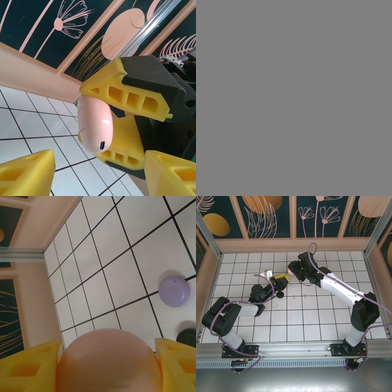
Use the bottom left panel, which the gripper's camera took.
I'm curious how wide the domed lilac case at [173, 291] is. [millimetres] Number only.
48
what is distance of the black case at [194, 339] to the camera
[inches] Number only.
10.4
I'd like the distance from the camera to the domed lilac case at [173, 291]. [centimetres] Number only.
28.0
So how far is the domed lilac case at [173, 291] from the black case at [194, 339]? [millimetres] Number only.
72
